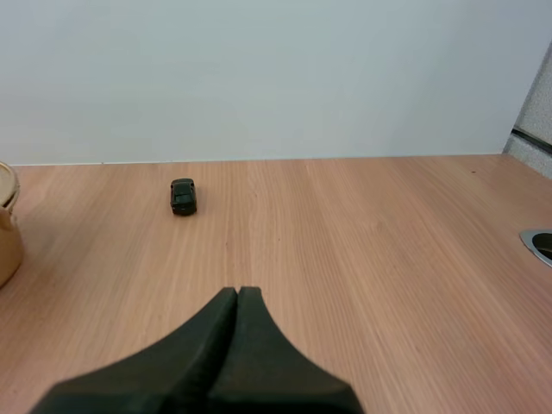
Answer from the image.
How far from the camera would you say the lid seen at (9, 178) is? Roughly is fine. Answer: 0.29 m.
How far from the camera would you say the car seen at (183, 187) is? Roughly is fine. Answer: 0.39 m.
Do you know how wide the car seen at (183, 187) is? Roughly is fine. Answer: 0.03 m.
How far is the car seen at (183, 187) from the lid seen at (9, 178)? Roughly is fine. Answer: 0.16 m.
